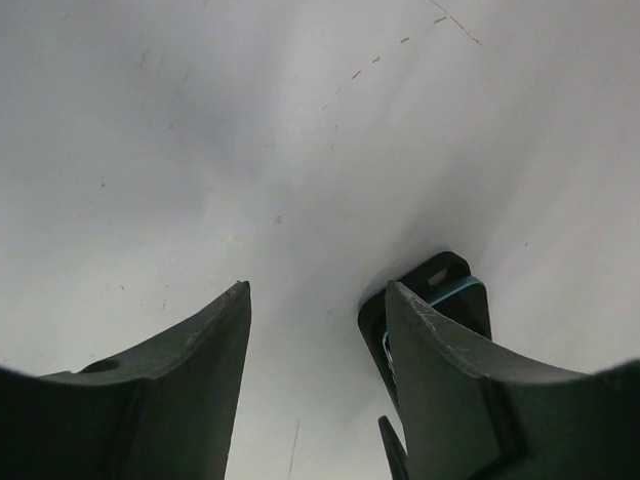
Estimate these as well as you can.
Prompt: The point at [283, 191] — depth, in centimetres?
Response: 18.1

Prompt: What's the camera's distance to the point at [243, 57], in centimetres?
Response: 15.0

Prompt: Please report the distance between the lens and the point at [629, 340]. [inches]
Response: 15.8

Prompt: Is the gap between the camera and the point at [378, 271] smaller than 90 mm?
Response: no

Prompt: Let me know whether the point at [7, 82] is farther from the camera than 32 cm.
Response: no

